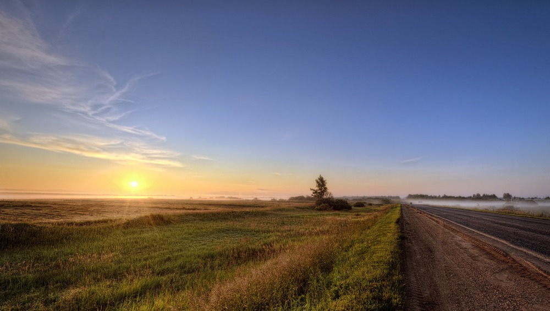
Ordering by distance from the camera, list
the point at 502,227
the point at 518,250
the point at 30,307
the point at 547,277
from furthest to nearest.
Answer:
the point at 502,227, the point at 518,250, the point at 30,307, the point at 547,277

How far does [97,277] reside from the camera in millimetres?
10898

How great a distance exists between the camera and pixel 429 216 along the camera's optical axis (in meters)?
29.9

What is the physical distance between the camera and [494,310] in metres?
5.02

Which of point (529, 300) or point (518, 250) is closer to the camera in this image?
point (529, 300)

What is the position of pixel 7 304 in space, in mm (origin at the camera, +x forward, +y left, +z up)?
(8148, 9346, -5206)

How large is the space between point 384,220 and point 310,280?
20599 mm

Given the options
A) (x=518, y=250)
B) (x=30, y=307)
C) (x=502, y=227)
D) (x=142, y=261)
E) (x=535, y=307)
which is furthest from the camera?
(x=502, y=227)

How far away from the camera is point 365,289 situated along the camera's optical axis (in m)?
6.21

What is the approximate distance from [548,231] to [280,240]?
17.9 m

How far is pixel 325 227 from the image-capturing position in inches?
973

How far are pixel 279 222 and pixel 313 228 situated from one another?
27.0 ft

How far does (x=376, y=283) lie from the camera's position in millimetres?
6398

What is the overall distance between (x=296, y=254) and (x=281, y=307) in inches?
172

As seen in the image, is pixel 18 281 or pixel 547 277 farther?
pixel 18 281

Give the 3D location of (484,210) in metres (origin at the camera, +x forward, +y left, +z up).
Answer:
(43.94, -39.52, -10.36)

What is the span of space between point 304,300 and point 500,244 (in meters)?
10.8

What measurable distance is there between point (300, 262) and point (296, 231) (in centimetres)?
1544

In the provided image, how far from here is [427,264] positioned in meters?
8.51

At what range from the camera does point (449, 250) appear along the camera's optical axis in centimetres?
1062

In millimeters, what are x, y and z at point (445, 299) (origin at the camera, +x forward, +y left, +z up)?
(5664, -4133, -3485)

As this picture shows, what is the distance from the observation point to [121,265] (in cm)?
1260

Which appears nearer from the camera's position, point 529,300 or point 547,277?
point 529,300
